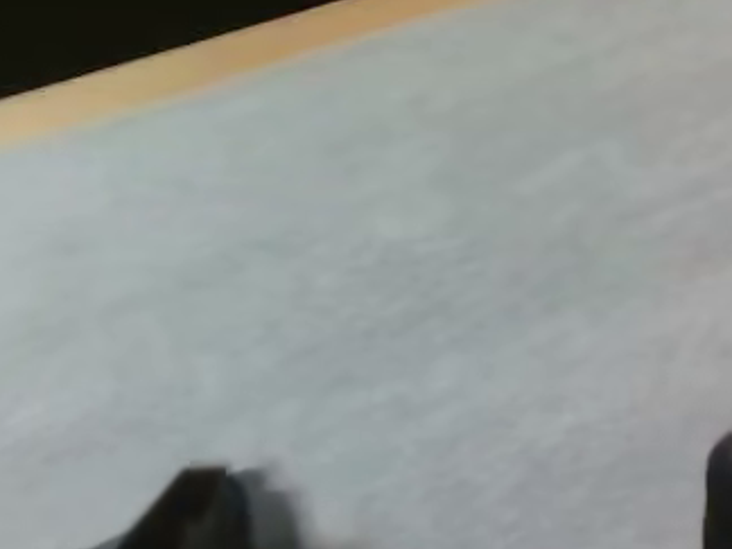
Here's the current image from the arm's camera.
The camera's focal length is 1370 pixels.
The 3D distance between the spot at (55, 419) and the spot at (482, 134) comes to 0.237 metres.
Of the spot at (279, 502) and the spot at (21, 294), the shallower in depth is the spot at (279, 502).
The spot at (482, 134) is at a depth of 0.654 metres.
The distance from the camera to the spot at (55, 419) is 0.572 metres.
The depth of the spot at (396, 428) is 0.532 metres.
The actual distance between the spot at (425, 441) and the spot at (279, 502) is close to 0.059 metres.
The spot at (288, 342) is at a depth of 0.578 metres.
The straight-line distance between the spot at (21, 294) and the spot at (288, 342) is 0.138 metres.
